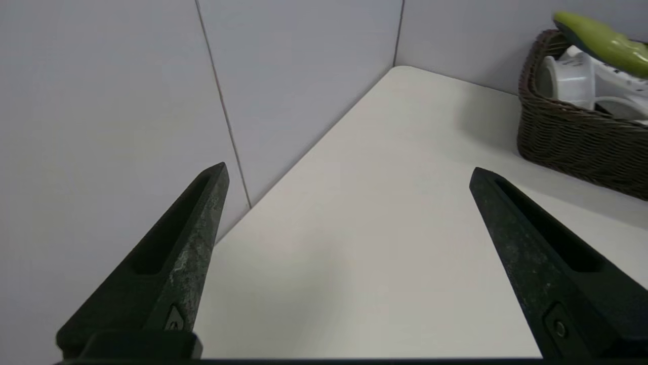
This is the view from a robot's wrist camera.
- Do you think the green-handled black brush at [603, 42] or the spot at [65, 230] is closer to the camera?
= spot at [65, 230]
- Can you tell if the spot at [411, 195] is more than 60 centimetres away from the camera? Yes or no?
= no
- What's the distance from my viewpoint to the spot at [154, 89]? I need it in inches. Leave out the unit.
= 8.3
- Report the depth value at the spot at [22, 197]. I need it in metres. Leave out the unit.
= 0.167
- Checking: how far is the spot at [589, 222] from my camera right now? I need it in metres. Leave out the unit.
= 0.349
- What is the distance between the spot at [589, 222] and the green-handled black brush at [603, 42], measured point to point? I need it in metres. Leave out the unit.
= 0.193
